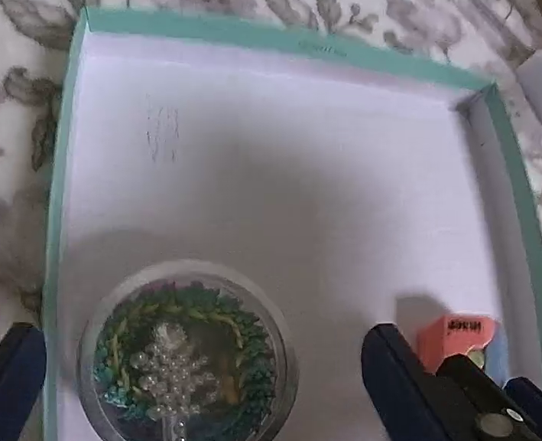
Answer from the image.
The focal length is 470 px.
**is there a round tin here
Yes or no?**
Yes.

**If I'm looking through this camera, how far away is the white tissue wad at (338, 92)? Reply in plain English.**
The camera can't see the white tissue wad from here.

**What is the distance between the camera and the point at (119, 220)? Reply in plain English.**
Roughly 0.177 metres from the viewpoint.

